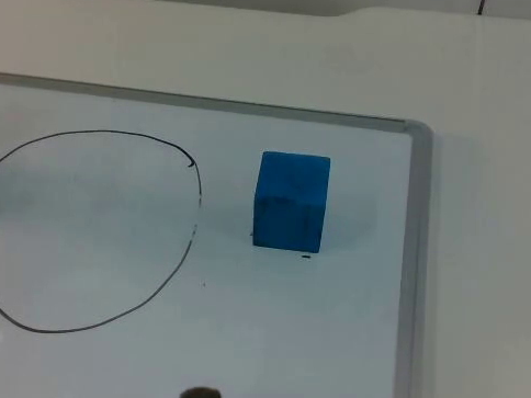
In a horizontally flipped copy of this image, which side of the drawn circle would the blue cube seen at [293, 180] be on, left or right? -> left
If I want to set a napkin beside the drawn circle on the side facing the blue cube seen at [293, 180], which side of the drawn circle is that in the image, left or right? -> right
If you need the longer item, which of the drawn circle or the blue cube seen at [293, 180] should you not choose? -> the blue cube
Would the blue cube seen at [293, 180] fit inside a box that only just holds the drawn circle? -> yes
